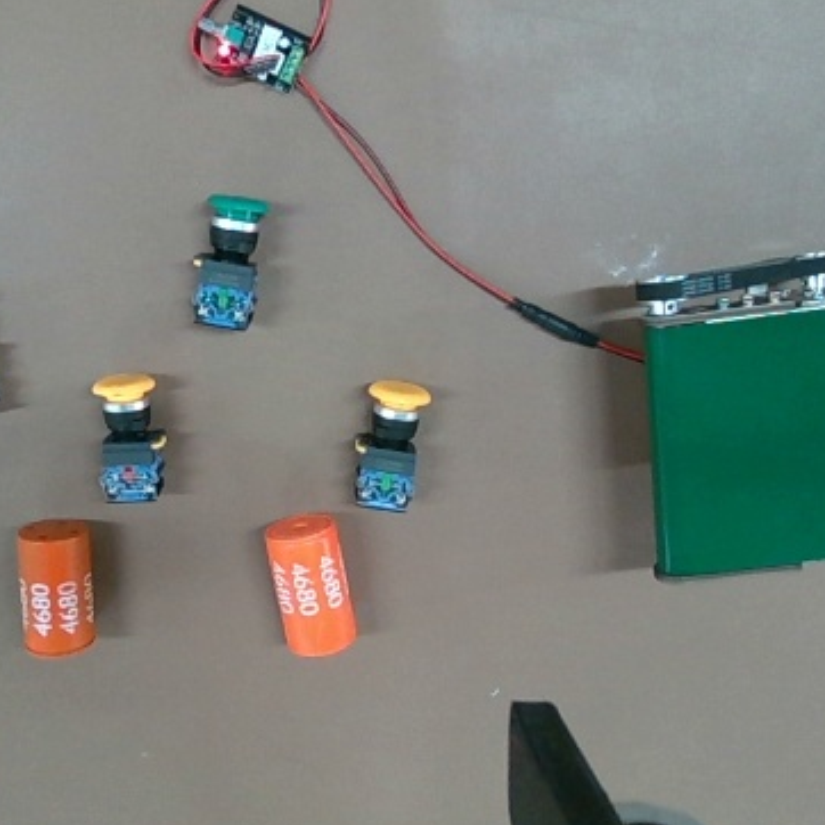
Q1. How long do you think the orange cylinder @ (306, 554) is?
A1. 89 mm.

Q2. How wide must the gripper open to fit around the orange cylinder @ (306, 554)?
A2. 43 mm.

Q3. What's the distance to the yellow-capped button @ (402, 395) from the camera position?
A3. 541 mm.

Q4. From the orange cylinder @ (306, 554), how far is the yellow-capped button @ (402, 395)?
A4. 115 mm.

